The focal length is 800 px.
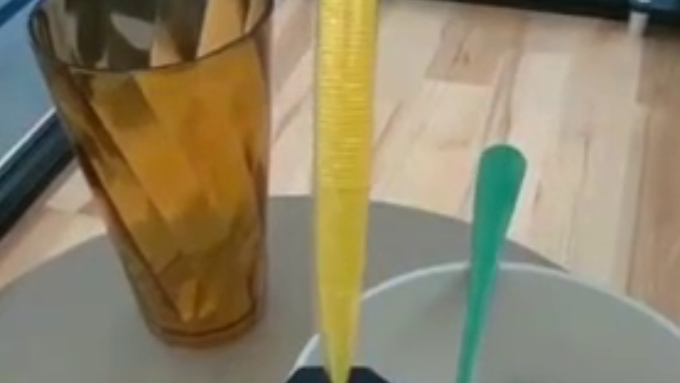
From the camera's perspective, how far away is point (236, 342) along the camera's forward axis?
0.373 m

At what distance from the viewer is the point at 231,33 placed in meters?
0.326

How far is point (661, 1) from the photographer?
22.27 inches

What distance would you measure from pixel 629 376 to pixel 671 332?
25mm

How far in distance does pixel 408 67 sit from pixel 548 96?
0.095m

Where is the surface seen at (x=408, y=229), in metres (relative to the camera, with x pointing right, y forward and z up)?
(0.036, 0.434, -0.021)

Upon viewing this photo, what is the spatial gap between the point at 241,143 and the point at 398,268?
0.452ft

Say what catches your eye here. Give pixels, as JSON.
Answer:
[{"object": "yellow utensil", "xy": [349, 67]}]

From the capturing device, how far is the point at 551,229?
43.4 centimetres

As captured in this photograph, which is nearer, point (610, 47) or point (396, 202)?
point (396, 202)

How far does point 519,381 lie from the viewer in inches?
12.70

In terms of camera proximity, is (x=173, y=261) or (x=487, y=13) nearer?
(x=173, y=261)

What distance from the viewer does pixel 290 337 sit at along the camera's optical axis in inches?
14.80

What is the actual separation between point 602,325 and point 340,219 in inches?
8.60

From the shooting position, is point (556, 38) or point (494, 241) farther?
point (556, 38)

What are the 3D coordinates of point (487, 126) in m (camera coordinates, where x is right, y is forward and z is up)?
(0.089, 0.505, 0.039)

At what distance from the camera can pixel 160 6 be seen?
32.9 cm

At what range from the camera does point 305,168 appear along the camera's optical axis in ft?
1.567
